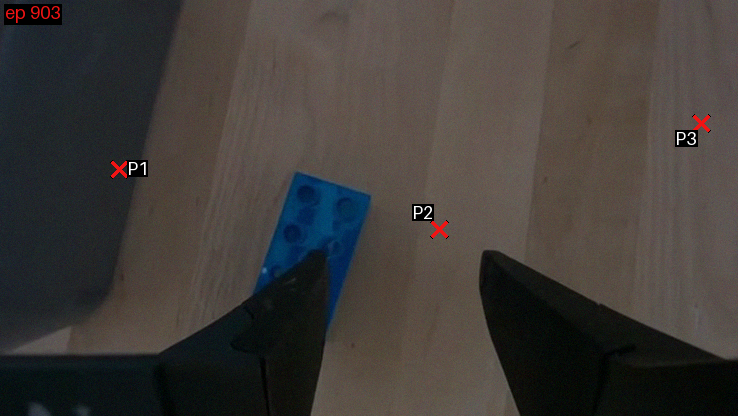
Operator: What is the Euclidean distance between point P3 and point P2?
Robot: Best guess: 127mm.
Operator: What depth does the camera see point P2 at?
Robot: 178mm.
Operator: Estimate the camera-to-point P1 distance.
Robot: It's 168mm away.
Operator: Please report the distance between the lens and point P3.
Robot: About 182mm from the camera.
